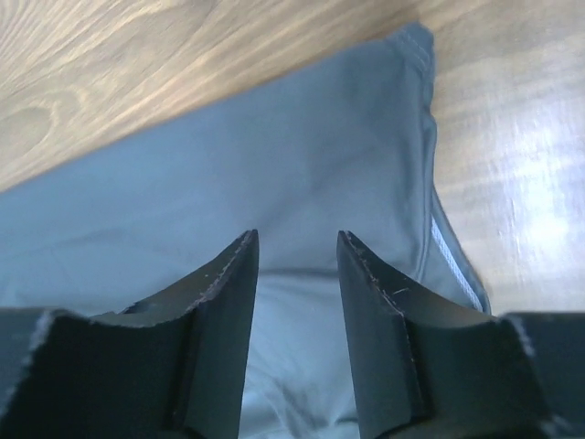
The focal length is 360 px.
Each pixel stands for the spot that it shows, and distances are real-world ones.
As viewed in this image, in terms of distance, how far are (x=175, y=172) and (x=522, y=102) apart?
211 mm

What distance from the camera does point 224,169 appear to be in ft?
0.761

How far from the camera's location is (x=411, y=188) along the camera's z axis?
0.624 feet

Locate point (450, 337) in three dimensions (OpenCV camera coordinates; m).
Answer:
(0.023, 0.018, 0.048)

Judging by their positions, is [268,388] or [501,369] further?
[268,388]

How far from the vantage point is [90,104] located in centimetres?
25.6

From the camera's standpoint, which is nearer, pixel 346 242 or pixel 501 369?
pixel 501 369

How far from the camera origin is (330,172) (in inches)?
8.18

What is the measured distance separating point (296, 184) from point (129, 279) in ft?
0.606

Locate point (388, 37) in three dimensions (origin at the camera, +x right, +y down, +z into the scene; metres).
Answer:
(0.044, -0.080, 0.161)

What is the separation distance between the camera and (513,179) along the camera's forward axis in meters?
0.174

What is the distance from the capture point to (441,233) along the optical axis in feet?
0.651

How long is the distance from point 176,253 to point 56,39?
176 mm

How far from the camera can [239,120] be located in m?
0.215

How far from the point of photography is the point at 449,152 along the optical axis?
0.578 ft

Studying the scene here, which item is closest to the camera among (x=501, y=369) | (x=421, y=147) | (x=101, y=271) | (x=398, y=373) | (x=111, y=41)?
(x=501, y=369)

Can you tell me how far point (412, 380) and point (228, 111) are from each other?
0.189m

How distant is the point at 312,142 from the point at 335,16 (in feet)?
0.217

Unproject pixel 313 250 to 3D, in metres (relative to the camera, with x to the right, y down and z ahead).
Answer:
(0.013, 0.026, 0.225)

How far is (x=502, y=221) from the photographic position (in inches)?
7.27

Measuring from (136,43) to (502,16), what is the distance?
8.04 inches

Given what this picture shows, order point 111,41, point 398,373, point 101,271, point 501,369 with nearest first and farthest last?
point 501,369
point 398,373
point 111,41
point 101,271

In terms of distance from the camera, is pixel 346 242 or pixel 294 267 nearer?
pixel 346 242
